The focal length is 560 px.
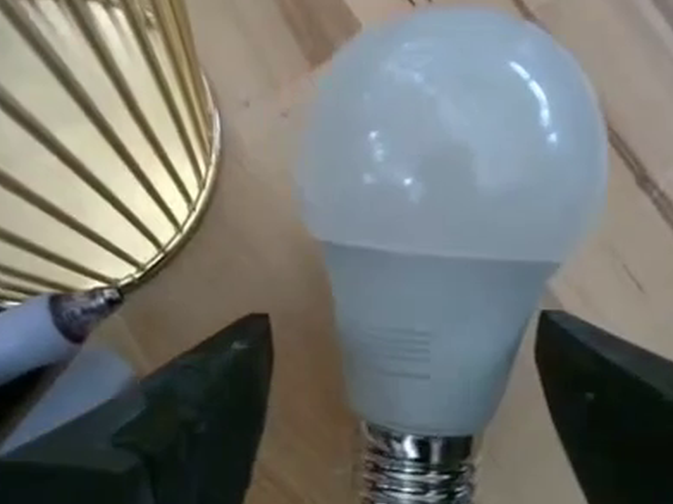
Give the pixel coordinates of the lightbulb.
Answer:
(446, 212)

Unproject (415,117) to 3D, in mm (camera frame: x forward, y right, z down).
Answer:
(88, 13, -21)

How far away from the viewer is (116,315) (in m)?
0.132

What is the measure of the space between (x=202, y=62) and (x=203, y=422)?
4.25 inches

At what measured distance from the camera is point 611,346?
3.26 inches

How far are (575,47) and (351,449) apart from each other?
0.129 meters

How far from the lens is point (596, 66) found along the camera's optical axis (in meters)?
0.159

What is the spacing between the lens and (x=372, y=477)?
0.350 feet

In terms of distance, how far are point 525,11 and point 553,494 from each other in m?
0.132

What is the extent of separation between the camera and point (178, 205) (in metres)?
0.137

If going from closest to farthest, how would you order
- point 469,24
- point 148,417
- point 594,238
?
point 148,417 → point 469,24 → point 594,238

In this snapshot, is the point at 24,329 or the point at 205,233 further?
the point at 205,233

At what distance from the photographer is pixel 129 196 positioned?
0.137m

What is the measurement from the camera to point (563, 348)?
0.300 ft

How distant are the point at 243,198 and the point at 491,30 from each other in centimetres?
7.4

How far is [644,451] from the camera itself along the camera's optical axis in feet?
0.233

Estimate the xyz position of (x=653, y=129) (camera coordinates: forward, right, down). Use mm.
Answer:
(157, 92, -35)

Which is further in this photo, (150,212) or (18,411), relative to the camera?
(150,212)
